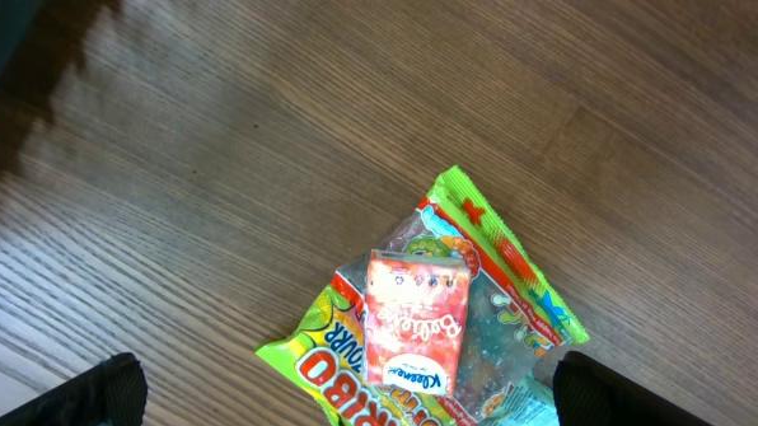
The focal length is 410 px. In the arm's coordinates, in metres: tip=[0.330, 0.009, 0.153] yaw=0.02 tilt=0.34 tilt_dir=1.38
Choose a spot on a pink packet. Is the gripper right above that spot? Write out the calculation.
Pink packet: pixel (417, 290)
Where the gripper would land: (332, 249)
Offset right in the image ~ 0.042 m
Offset up in the image ~ -0.012 m
Image right, in the arm's axes = (cos(yaw), sin(yaw)) = (cos(0.02), sin(0.02)) = (1.000, 0.020)
Image up, in the arm's axes = (-sin(yaw), cos(yaw)) = (-0.020, 1.000)
Move = offset right * image right + offset up * image up = 0.042 * (1.000, 0.020) + (-0.012) * (-0.020, 1.000) = (0.042, -0.011) m
Target = tip + move = (0.330, 0.009) + (0.042, -0.011) = (0.372, -0.002) m
Length of the move = sqrt(0.042**2 + (-0.011)**2) = 0.043 m
Lined up (within 0.02 m)? 0.043 >= 0.02, so no
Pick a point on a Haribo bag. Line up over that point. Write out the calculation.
Haribo bag: pixel (392, 421)
Where the gripper would land: (332, 249)
Offset right in the image ~ 0.036 m
Offset up in the image ~ -0.102 m
Image right, in the arm's axes = (cos(yaw), sin(yaw)) = (cos(0.02), sin(0.02)) = (1.000, 0.020)
Image up, in the arm's axes = (-sin(yaw), cos(yaw)) = (-0.020, 1.000)
Move = offset right * image right + offset up * image up = 0.036 * (1.000, 0.020) + (-0.102) * (-0.020, 1.000) = (0.038, -0.101) m
Target = tip + move = (0.330, 0.009) + (0.038, -0.101) = (0.368, -0.092) m
Length of the move = sqrt(0.038**2 + (-0.101)**2) = 0.108 m
Lined up already (within 0.02 m)? 0.108 >= 0.02, so no
